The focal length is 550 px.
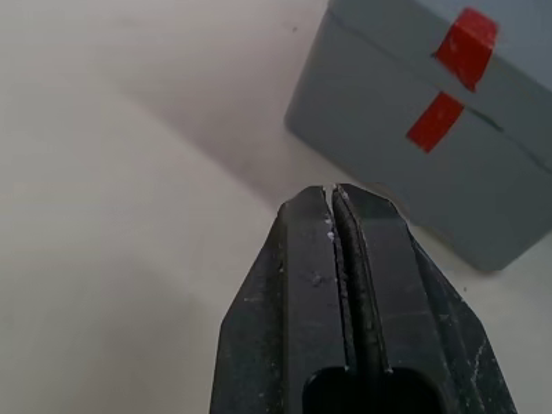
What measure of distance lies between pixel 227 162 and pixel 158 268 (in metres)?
0.038

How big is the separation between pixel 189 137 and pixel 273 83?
0.123 ft

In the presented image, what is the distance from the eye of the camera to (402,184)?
0.501ft

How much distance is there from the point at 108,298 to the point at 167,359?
0.018m

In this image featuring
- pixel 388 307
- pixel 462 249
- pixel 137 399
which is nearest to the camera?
pixel 388 307

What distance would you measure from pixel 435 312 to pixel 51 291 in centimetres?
8.5

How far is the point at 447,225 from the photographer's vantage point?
6.02 inches

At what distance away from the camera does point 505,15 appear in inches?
4.94

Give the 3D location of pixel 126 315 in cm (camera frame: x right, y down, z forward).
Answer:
(-3.2, 2.3, 11.9)

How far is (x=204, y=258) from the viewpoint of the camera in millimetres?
132

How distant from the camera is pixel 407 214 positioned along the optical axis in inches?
6.22

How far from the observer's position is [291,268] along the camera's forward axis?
0.071m

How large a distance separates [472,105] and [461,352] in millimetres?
81

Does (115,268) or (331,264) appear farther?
(115,268)

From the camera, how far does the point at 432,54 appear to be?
124 mm

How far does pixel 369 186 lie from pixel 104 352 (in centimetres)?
8.4

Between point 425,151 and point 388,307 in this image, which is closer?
point 388,307

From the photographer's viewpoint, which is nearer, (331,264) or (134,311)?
(331,264)

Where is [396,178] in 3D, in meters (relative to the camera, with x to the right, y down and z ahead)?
(0.034, -0.008, 0.153)

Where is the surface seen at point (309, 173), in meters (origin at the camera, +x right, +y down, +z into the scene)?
(0.010, -0.010, 0.157)

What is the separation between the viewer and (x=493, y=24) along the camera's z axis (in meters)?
0.122

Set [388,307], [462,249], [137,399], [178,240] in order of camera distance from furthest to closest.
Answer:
1. [462,249]
2. [178,240]
3. [137,399]
4. [388,307]

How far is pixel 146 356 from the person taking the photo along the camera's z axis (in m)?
0.116
